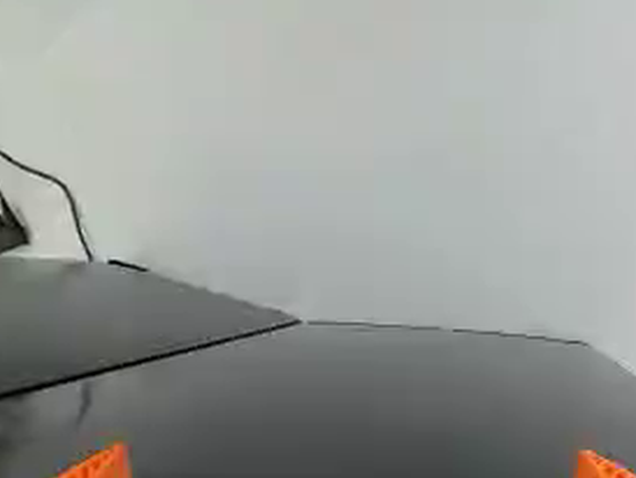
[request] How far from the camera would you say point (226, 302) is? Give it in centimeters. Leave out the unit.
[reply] 88.1
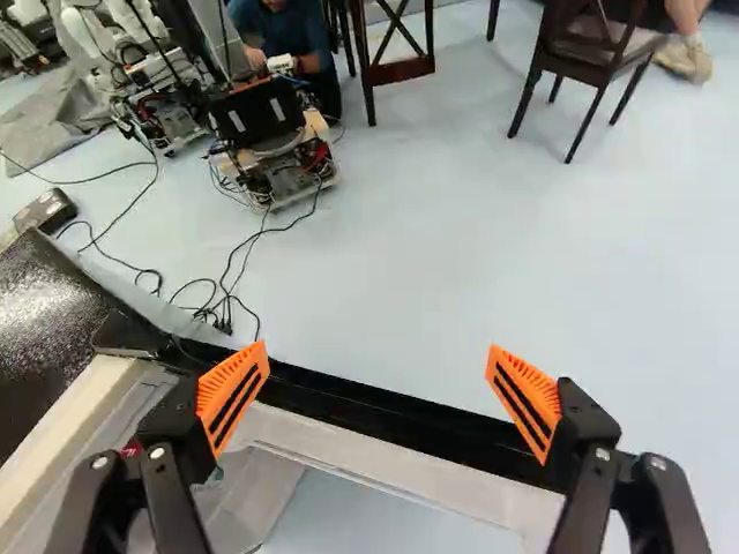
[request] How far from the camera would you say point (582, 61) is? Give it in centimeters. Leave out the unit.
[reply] 108.0
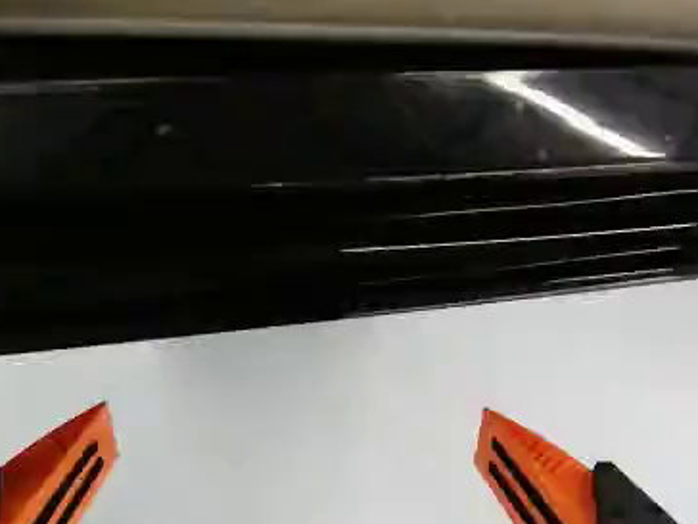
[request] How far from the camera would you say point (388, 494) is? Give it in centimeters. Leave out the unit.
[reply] 83.5
